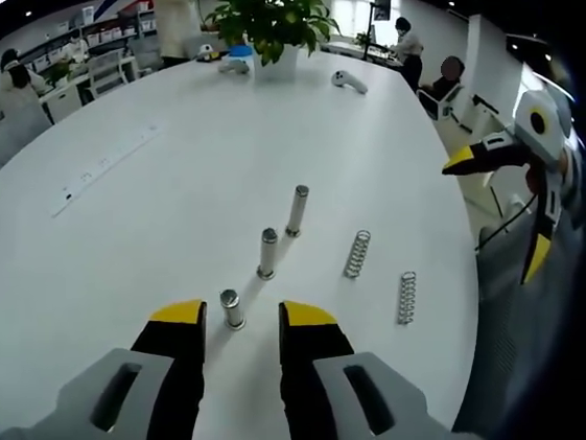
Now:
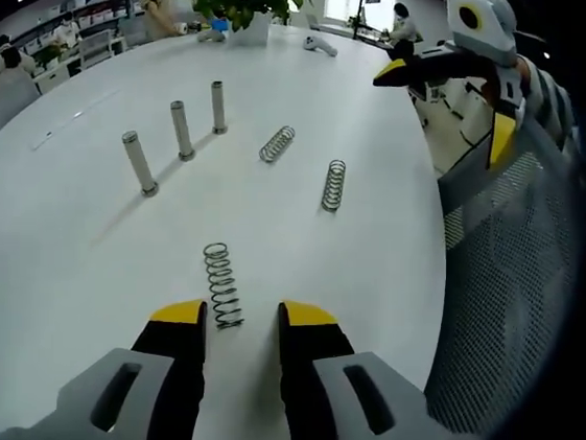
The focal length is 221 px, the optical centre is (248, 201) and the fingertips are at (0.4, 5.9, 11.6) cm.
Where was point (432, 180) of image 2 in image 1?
[470, 251]
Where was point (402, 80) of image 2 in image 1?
[467, 170]
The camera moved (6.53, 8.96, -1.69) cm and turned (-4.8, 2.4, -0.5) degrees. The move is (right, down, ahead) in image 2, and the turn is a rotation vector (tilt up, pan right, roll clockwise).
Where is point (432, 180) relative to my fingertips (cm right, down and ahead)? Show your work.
In image 1: (470, 251)
Lens distortion: too large to triangulate
Estimated depth ~ 19.8 cm
Right of the camera ~ 22.6 cm
Down from the camera ~ -2.6 cm
Offset = (right, down, depth) - fingertips = (22.6, -2.6, 19.8) - (0.4, 5.9, 11.6) = (22.2, -8.5, 8.2) cm
Between the fingers? no
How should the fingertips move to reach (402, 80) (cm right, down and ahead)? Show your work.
In image 1: (467, 170)
Lens distortion: too large to triangulate
Estimated depth ~ 16.9 cm
Right of the camera ~ 16.8 cm
Down from the camera ~ -13.1 cm
Offset = (right, down, depth) - fingertips = (16.8, -13.1, 16.9) - (0.4, 5.9, 11.6) = (16.4, -19.0, 5.3) cm
Between the fingers? no
